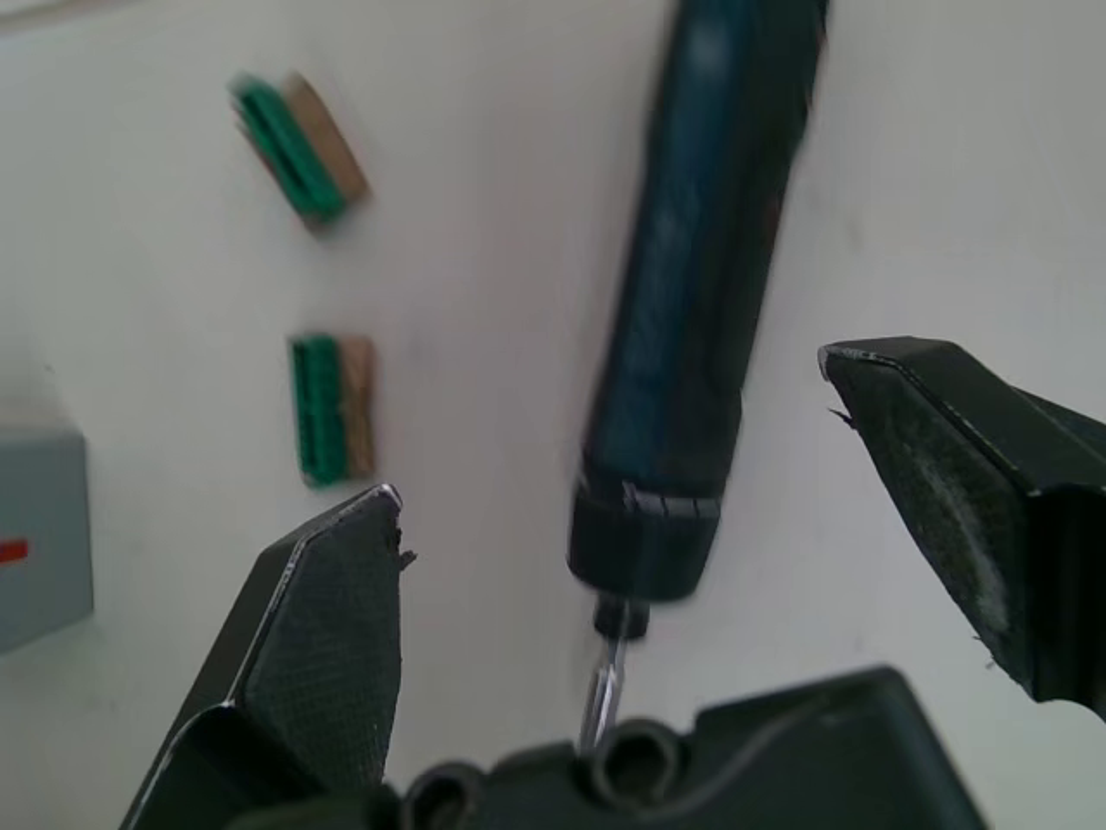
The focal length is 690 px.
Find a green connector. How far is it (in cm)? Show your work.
Location: (317, 358)
Edges: (314, 335), (324, 484)
Span in pixels = √((324 - 314)² + (484 - 335)²) = 149 px
Actual span ≈ 4.2 cm
Distance from the camera = focal length × actual span / span in pixels = 690 × 4.2 / 149 = 19.4 cm
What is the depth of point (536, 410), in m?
0.190
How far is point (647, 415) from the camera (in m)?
0.154
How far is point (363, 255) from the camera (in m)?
0.196
